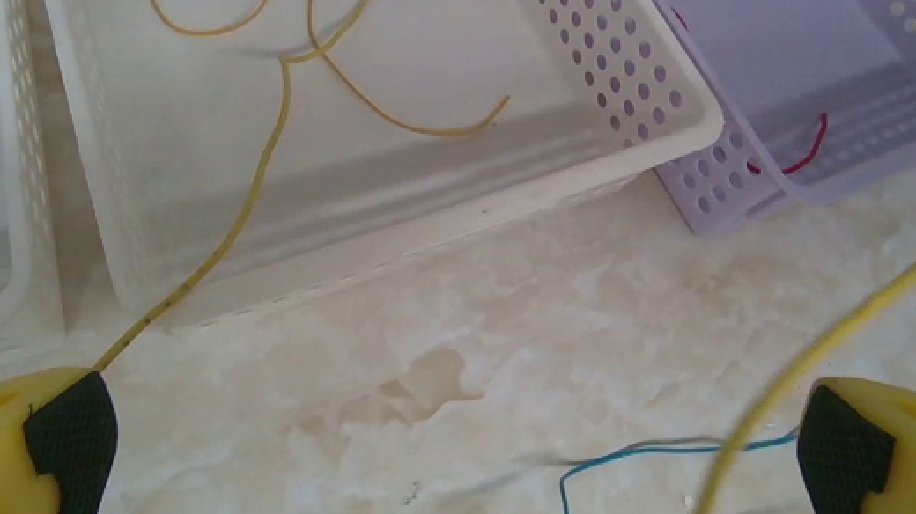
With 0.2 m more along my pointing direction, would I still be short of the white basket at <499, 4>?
Yes
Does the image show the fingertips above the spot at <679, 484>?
Yes
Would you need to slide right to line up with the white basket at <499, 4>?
Yes
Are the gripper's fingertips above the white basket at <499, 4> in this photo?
No
